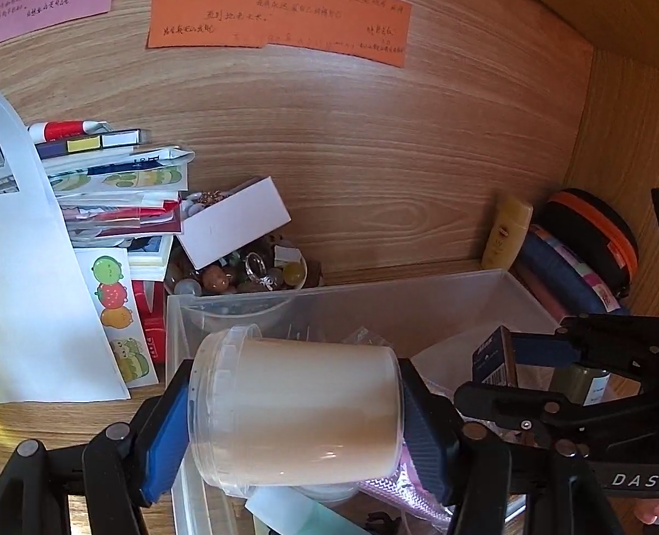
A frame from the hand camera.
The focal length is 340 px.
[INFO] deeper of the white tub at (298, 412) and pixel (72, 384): pixel (72, 384)
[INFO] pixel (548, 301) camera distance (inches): 13.3
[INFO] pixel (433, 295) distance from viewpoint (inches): 9.3
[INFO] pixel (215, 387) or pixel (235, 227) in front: pixel (215, 387)
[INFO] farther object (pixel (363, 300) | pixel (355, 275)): pixel (355, 275)
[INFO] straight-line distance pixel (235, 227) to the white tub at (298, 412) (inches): 5.7
